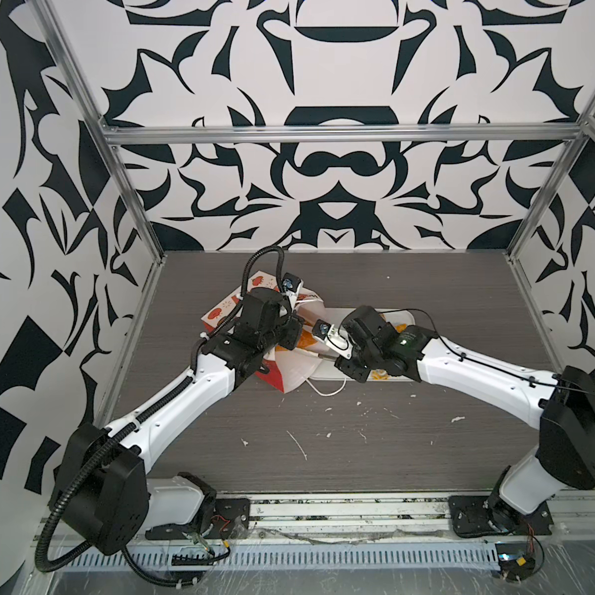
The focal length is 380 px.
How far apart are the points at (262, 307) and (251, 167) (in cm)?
57.9
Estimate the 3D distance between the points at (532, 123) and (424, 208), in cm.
34.4
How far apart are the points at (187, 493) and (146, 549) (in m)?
0.232
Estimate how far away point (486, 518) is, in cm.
74.5
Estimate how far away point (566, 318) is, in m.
1.023
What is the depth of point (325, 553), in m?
0.716
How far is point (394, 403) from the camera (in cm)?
91.0
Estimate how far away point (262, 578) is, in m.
0.689
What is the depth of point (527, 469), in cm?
56.1
